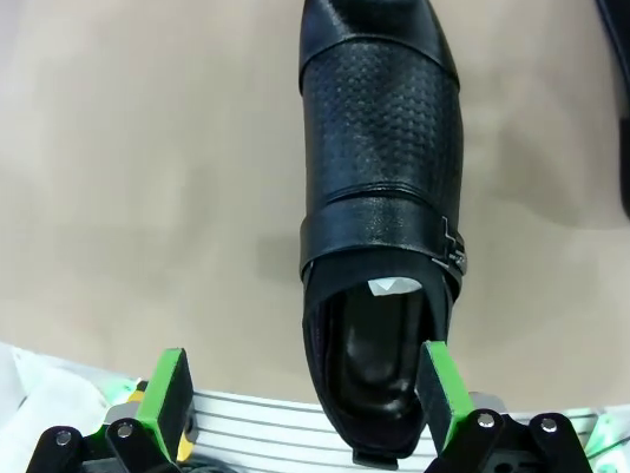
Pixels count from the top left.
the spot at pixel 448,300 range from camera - 19.0 cm
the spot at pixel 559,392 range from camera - 27.7 cm
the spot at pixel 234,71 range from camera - 24.5 cm
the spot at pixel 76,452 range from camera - 8.0 cm
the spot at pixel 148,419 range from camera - 9.6 cm
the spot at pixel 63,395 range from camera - 49.0 cm
